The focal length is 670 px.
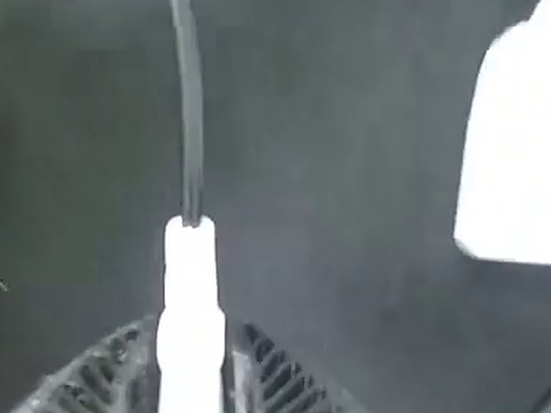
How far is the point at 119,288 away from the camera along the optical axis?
182 mm

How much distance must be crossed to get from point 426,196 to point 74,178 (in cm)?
9.4

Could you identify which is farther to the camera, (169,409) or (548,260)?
(548,260)

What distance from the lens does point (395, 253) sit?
18.0 centimetres

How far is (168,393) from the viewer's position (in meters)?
0.12

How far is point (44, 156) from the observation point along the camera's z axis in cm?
17.7

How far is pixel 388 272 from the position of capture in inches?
7.10

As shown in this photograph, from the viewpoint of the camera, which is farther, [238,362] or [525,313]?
[525,313]

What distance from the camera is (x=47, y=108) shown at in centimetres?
17.6

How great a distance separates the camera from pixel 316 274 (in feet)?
0.59

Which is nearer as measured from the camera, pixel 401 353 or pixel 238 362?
pixel 238 362

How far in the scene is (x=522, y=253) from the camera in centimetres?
16.2

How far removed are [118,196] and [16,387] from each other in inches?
2.52

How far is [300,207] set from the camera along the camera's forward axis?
17.8 centimetres

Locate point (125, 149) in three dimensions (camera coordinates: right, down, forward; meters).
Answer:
(-0.040, -0.015, 0.177)

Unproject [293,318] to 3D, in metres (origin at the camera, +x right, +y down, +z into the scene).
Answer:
(0.005, 0.031, 0.182)

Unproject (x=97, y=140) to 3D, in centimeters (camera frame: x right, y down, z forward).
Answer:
(-4.7, -1.8, 17.7)

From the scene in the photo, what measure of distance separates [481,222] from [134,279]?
9.1 cm

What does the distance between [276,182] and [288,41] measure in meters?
0.04

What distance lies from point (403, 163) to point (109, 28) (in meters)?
0.08

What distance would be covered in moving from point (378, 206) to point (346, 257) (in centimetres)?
1.6
